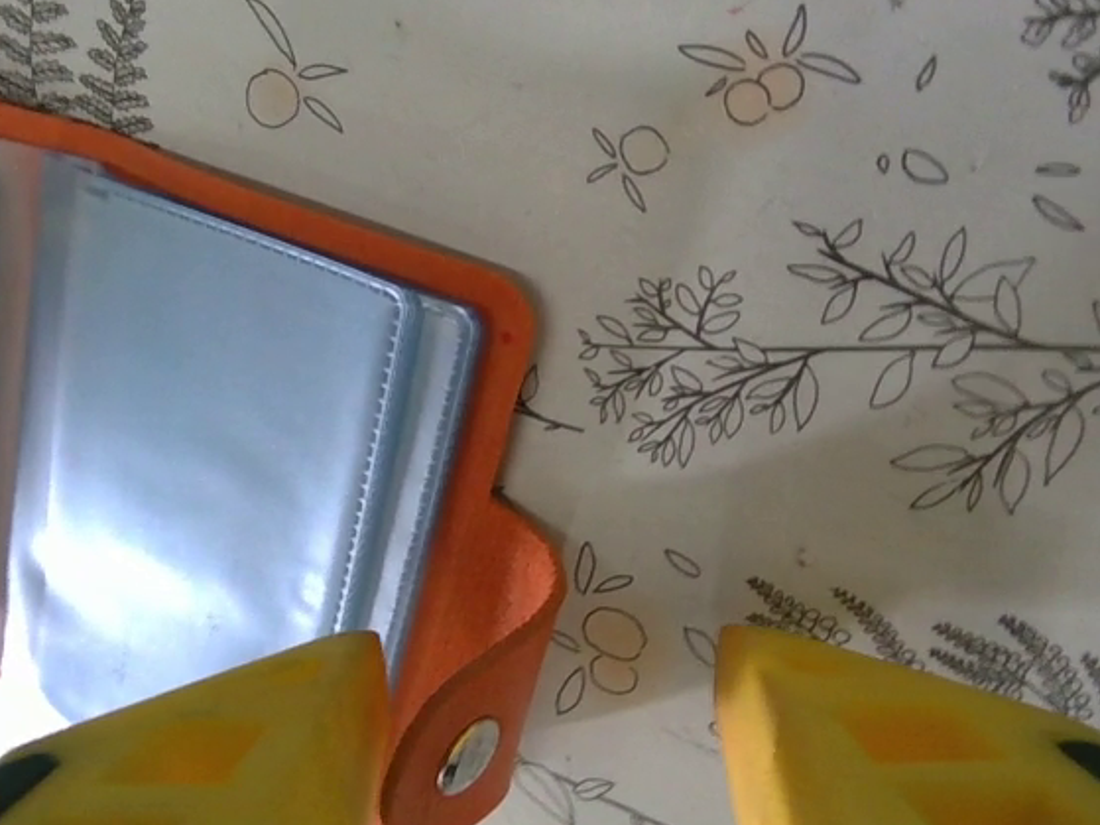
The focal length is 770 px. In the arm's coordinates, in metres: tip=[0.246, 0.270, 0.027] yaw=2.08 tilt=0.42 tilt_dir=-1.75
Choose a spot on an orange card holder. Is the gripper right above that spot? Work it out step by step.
Orange card holder: pixel (490, 595)
Spot straight below the gripper: (578, 623)
Gap right in the picture ≈ -0.012 m
Gap up in the picture ≈ 0.002 m
Picture right, in the arm's axes = (cos(yaw), sin(yaw)) = (cos(2.08), sin(2.08)) = (-0.487, 0.873)
Picture up, in the arm's axes = (-sin(yaw), cos(yaw)) = (-0.873, -0.487)
Move = gap right × picture right + gap up × picture up = -0.012 × (-0.487, 0.873) + 0.002 × (-0.873, -0.487) = (0.004, -0.011) m
Goal = tip + move = (0.246, 0.270) + (0.004, -0.011) = (0.250, 0.259) m
Distance to move = √(0.004² + (-0.011)²) = 0.012 m
Lined up (within 0.02 m)? 0.012 < 0.02, so yes
